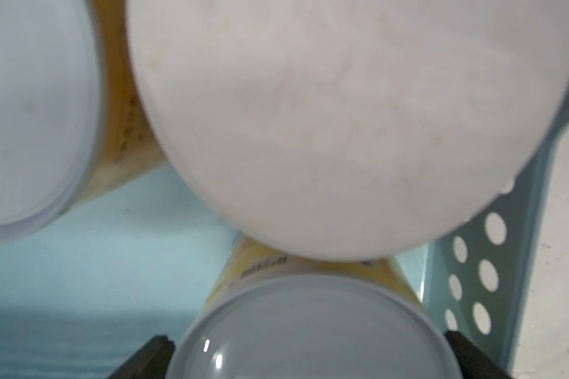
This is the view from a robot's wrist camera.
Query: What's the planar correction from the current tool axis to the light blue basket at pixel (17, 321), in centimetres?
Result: Left by 14.3 cm and down by 3.5 cm.
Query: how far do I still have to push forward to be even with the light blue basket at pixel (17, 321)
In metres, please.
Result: 0.037 m.
